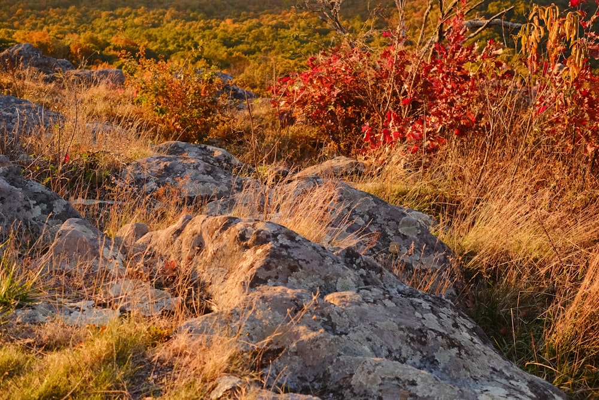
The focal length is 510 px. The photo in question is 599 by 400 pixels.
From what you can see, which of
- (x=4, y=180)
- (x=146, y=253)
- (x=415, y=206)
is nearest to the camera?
(x=146, y=253)

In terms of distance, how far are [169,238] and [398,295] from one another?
1.25 m

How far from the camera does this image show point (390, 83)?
20.5 feet

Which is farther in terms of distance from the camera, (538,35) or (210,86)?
(210,86)

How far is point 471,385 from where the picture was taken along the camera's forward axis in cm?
198

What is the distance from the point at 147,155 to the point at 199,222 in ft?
8.80

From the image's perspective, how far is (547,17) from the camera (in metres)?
4.09

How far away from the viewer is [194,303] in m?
2.24

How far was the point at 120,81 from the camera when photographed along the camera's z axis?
36.0 ft

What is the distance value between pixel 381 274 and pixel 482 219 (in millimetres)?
1931

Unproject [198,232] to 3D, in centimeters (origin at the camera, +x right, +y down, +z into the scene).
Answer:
(-54, 18, 270)

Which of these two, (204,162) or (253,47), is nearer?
(204,162)

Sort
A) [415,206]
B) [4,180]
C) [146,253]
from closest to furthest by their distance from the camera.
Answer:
[146,253], [4,180], [415,206]

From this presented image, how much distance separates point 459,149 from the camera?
5.36 m

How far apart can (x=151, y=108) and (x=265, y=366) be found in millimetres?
5980

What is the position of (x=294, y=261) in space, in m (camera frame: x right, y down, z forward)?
(-0.02, 0.29, 2.42)

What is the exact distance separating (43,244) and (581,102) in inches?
180

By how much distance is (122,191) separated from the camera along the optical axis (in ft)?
13.6

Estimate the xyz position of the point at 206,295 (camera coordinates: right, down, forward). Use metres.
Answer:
(-0.44, 0.45, 2.37)

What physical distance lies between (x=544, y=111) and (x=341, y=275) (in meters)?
3.37

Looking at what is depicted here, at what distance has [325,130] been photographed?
704 cm

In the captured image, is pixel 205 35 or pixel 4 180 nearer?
pixel 4 180

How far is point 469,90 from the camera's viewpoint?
5238mm
